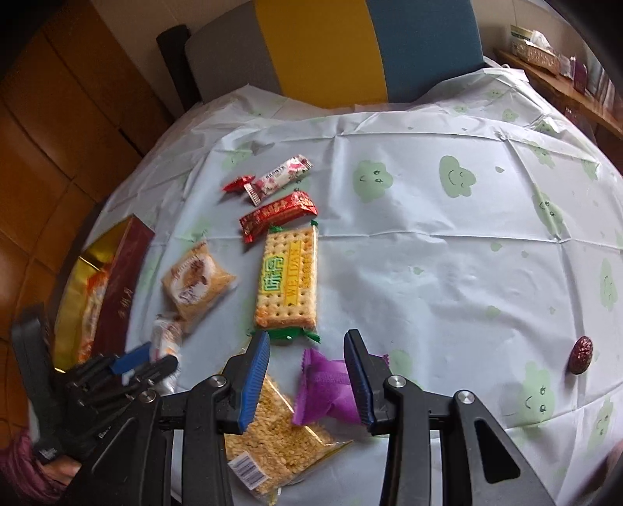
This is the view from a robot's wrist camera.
[request] What distance separates the point at <386, 358> from the camera, in cm?
[reply] Around 15.5 cm.
[request] Tell me: the point at <371, 401> or the point at <317, 341>, which is nearer the camera?
[reply] The point at <371, 401>.
[request] What's the as-the-crow-flies distance from the point at <386, 358> to the point at <371, 401>, in cm?
[reply] Around 9.8 cm.
[request] Please determine whether the point at <328, 315> is closer to the camera than the point at <328, 449>. Return a boolean.
[reply] False
[request] Depth reading at the point at <399, 240>, in cm?
[reply] Around 19.6 cm.
[request] Distance of the point at <468, 350> from the lens, in cm?
[reply] Around 13.8 cm.
[request] How far is the point at <328, 449> from the point at <399, 240>, in cm?
[reply] Around 17.3 cm.
